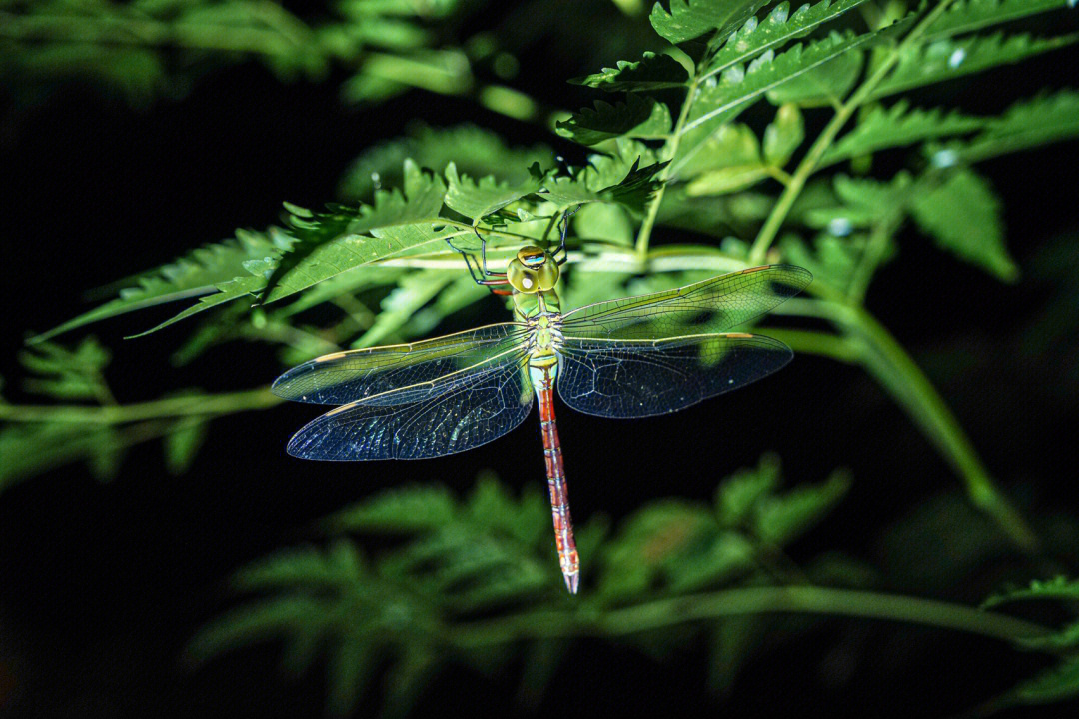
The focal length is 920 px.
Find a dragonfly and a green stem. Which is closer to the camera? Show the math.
Dragonfly: pixel (539, 363), depth ≈ 17.8 cm
Green stem: pixel (746, 607), depth ≈ 22.2 cm
Depths: 17.8 < 22.2
Closer to the camera: dragonfly
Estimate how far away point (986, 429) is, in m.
0.296
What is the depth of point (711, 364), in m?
0.168
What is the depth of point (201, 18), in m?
0.210
